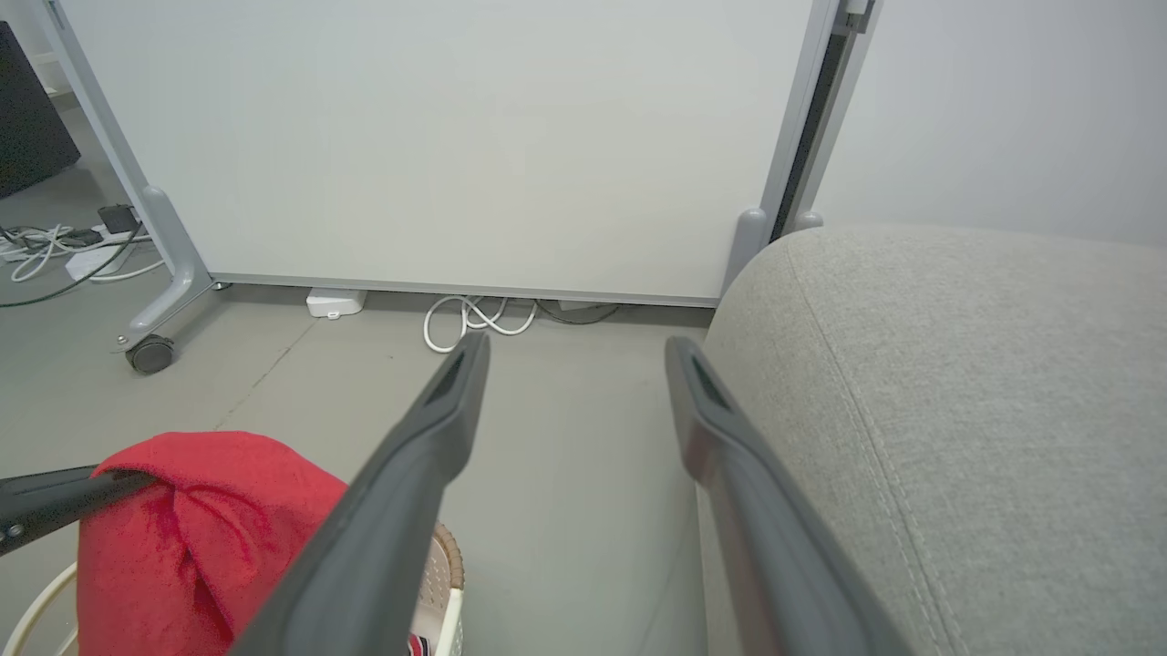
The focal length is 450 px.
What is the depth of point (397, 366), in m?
0.712
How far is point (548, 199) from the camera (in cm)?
64.9
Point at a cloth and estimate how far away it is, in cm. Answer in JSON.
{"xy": [188, 549], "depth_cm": 22.8}
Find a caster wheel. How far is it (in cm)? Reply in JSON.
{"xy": [151, 356], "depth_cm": 67.5}
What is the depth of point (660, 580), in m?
0.464
